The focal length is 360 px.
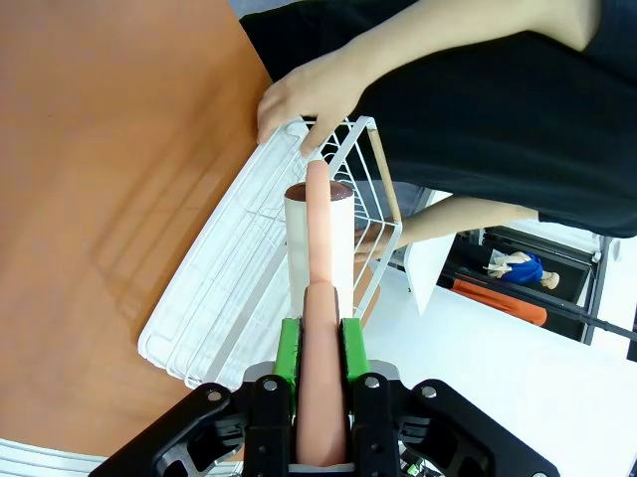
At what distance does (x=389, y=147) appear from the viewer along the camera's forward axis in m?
0.562

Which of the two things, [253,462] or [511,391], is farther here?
[511,391]

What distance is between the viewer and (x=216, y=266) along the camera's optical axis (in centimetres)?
49.9

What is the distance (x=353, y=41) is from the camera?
38.1 cm

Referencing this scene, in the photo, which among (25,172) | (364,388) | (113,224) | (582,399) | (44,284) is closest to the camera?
(364,388)

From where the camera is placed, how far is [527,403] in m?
1.395

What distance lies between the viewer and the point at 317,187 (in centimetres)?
15.2

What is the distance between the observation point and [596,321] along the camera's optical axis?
4.339ft

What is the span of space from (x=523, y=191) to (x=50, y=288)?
631mm

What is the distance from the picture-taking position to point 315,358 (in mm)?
119

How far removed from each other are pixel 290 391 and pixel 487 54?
1.535 feet

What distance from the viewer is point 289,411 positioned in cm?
9.2

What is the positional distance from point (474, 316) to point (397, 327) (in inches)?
15.61

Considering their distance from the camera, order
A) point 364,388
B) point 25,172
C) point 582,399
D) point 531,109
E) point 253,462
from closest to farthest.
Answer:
point 253,462, point 364,388, point 25,172, point 531,109, point 582,399

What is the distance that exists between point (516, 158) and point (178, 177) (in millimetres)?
446

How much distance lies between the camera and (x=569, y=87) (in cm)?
34.5

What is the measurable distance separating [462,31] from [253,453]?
0.435 meters

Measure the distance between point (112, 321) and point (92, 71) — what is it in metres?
0.281

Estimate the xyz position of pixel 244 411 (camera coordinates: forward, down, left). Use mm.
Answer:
(95, 49, 21)

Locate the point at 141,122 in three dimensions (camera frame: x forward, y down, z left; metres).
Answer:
(0.343, -0.131, 0.190)

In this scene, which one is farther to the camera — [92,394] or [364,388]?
[92,394]

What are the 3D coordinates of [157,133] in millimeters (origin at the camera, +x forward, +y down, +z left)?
(365, -124, 179)

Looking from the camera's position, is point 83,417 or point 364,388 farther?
point 83,417
